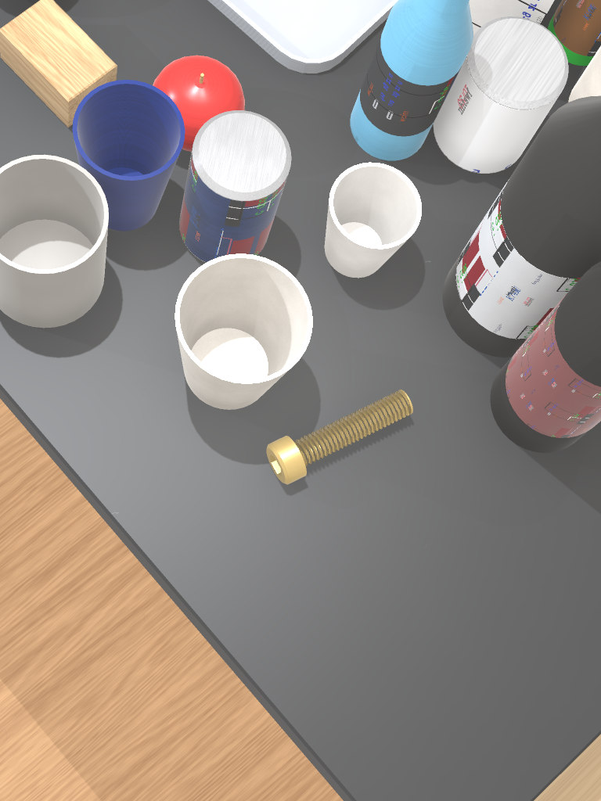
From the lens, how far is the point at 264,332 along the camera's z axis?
3.453ft

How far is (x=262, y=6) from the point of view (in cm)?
115.2

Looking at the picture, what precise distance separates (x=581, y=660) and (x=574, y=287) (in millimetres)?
278

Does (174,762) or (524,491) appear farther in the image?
(174,762)

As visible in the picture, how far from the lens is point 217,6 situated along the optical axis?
1.146 metres

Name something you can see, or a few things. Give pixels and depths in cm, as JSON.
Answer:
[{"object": "block", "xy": [55, 58], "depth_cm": 106.9}]

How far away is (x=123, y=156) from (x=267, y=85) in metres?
0.133

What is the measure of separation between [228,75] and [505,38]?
19.8cm

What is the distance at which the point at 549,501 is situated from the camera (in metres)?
1.069

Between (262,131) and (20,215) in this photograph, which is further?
(20,215)

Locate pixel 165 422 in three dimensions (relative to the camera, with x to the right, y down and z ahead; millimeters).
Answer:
(-95, 16, 1043)

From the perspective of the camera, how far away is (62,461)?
1.025 metres

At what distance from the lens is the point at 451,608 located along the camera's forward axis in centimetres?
103.4

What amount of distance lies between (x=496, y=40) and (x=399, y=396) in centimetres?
26.1

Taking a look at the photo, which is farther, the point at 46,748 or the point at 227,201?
the point at 46,748

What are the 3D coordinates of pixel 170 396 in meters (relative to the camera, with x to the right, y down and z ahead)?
(-0.091, -0.002, 1.049)

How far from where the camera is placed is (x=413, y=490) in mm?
1056

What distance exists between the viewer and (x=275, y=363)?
104.5 cm
